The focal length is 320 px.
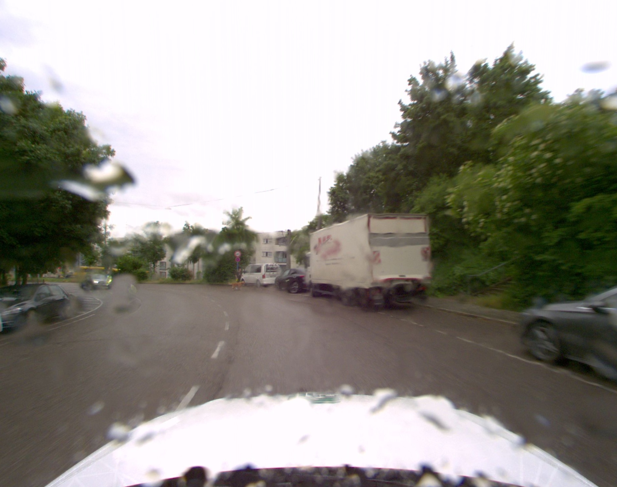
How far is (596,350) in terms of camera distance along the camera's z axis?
4.07 metres

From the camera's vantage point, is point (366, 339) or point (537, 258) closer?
point (366, 339)

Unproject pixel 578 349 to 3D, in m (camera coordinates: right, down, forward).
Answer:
(3.77, 1.47, 4.32)

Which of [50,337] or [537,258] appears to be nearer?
[50,337]

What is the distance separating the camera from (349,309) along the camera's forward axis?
454 inches

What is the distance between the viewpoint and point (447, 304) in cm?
1153

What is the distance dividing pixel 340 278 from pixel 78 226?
13.4 m

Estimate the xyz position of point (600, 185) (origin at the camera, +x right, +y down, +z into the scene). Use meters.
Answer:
(7.63, -1.46, 8.45)

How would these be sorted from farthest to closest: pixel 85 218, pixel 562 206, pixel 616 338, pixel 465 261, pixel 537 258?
pixel 85 218, pixel 465 261, pixel 537 258, pixel 562 206, pixel 616 338

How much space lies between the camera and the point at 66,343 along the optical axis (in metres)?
7.59

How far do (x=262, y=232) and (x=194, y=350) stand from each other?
61548 mm

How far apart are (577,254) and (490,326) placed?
10.6 feet

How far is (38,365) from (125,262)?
45.2 metres

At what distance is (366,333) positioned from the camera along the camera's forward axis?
24.5 ft

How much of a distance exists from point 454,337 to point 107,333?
8892 mm

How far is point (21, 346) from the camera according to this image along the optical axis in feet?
24.3

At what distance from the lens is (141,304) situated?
1777cm

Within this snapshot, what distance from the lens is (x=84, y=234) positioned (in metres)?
16.1

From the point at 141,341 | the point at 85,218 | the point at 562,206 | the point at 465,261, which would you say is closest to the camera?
the point at 141,341

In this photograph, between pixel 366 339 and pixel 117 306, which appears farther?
pixel 117 306

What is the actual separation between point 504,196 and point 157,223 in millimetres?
40618

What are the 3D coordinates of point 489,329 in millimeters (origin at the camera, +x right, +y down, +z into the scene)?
(4329, 2057, 7437)

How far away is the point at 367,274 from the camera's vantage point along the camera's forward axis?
1099 cm
